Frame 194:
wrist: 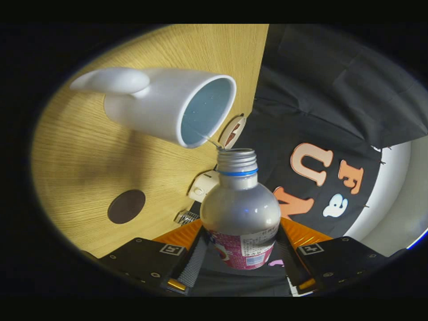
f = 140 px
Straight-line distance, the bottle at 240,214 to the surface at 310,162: 74.5 cm.
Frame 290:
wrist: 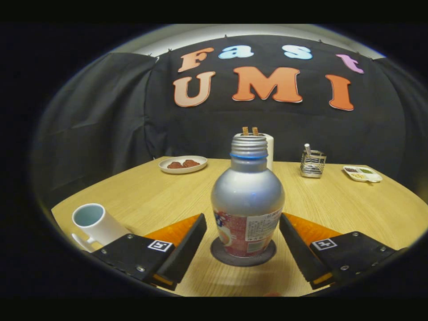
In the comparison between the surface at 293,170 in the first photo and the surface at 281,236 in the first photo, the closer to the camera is the surface at 281,236 in the first photo.
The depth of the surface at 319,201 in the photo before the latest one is 61.8 cm.
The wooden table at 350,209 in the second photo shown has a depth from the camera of 18.9 cm.
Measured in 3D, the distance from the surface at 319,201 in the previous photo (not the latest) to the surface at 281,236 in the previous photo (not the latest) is 76.7 cm.
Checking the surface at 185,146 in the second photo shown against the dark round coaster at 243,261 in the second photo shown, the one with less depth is the dark round coaster at 243,261 in the second photo shown.
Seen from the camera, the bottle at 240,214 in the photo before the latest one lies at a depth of 9.2 cm.
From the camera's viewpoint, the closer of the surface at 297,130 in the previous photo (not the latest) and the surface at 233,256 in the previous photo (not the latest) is the surface at 233,256 in the previous photo (not the latest).
